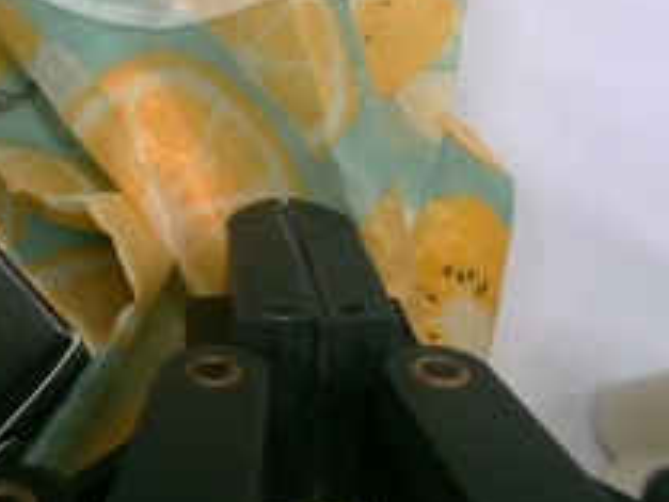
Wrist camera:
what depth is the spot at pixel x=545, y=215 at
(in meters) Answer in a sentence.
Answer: I'd say 0.155 m.
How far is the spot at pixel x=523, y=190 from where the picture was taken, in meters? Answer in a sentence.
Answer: The camera is 0.156 m from the spot at pixel x=523, y=190.
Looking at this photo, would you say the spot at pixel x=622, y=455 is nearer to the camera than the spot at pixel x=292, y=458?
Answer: No.
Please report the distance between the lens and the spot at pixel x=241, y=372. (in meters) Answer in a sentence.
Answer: I'd estimate 0.072 m.
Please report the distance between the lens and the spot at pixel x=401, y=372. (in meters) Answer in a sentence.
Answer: I'd estimate 0.073 m.
